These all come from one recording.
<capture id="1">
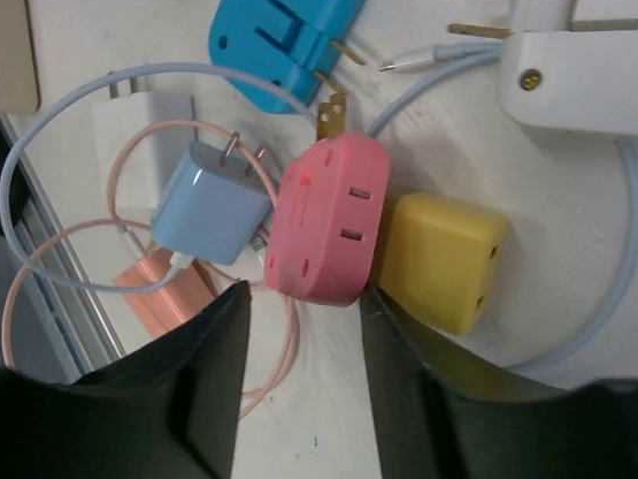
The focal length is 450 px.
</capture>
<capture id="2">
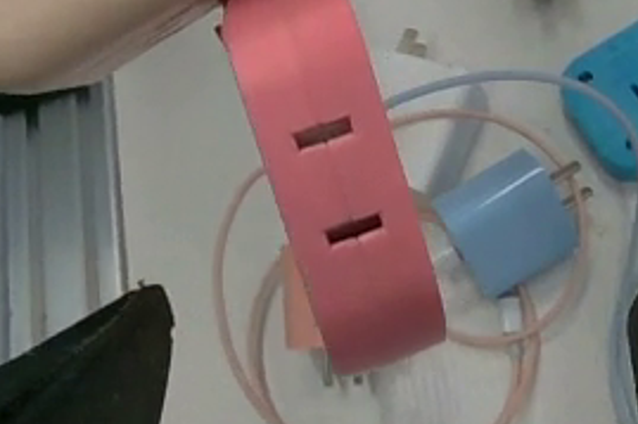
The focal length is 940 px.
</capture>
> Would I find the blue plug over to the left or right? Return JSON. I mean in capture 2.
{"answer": "right"}
